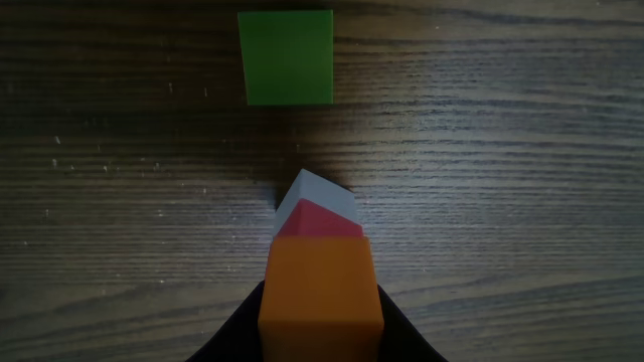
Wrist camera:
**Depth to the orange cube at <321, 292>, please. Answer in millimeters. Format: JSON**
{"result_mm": 75}

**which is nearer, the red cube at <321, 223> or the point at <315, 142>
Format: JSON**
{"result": "red cube at <321, 223>"}

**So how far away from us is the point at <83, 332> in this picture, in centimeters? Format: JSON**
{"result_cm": 18.5}

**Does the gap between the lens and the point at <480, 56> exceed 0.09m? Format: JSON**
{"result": true}

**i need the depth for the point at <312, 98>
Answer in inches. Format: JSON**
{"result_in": 3.9}

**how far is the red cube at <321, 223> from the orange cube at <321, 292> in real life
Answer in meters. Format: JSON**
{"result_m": 0.029}

